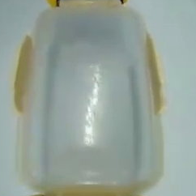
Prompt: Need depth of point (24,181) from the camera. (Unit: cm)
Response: 16.2 cm

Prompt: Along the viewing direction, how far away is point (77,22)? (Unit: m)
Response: 0.233 m

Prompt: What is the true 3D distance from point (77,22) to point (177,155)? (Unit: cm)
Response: 22.0 cm

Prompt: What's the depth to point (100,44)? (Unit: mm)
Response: 221 mm

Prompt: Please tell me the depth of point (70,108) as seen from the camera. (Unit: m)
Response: 0.190 m

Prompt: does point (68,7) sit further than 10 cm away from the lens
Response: Yes

